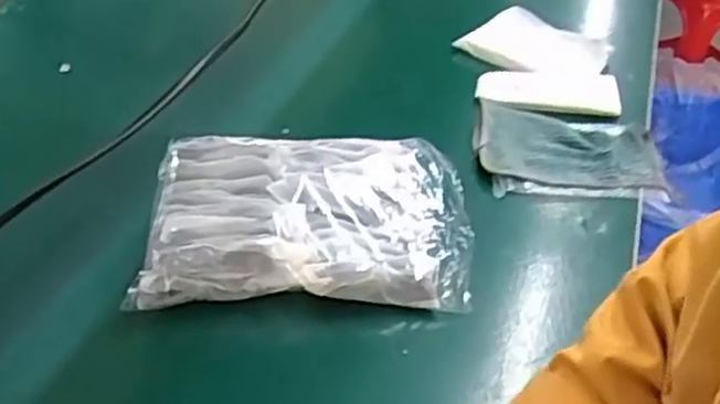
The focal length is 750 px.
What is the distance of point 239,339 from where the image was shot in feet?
2.35

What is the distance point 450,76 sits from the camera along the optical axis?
1846mm

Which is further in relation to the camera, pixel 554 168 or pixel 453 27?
pixel 453 27

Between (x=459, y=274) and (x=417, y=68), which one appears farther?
(x=417, y=68)

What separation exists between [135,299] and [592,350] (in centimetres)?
42.7

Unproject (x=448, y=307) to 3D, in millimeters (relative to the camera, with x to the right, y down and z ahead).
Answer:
(86, 102, 725)

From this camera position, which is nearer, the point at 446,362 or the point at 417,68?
the point at 446,362

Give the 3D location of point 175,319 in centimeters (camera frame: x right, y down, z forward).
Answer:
(-17.3, 11.0, 70.2)

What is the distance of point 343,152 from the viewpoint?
0.79m

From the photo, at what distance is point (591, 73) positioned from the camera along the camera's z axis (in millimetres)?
1132

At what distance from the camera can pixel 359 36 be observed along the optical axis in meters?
1.47

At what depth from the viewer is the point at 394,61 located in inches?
64.80

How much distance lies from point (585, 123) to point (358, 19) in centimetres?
58.3

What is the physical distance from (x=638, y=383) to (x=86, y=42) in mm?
932

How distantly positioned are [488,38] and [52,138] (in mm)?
628

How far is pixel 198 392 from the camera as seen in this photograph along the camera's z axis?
68.0 centimetres

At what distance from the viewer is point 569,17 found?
6.524ft

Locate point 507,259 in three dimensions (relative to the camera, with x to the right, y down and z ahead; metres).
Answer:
(0.157, 0.062, 0.798)

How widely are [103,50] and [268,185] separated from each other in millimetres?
486

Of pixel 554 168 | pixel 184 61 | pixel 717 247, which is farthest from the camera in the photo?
pixel 184 61

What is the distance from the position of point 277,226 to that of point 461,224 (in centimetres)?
17.8

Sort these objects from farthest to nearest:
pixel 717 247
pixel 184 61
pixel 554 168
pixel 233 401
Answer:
pixel 184 61, pixel 554 168, pixel 233 401, pixel 717 247

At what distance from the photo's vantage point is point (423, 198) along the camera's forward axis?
0.76 m
